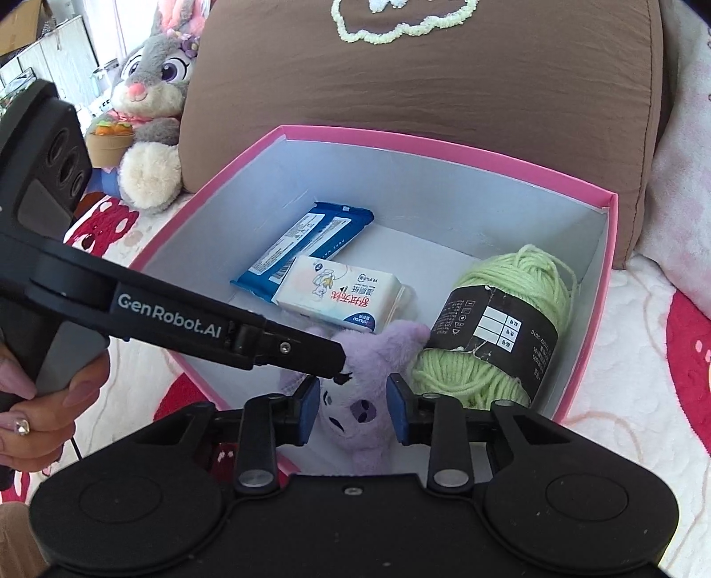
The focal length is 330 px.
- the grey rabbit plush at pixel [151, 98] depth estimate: 40.3 cm
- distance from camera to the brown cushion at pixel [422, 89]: 20.5 cm
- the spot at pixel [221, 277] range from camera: 29.9 cm
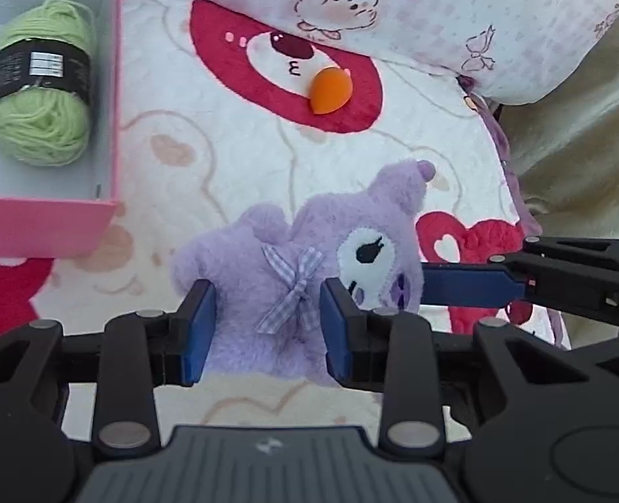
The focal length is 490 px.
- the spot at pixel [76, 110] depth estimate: 27.5 cm
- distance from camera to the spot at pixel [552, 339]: 53.3 cm
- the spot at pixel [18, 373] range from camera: 7.1 cm
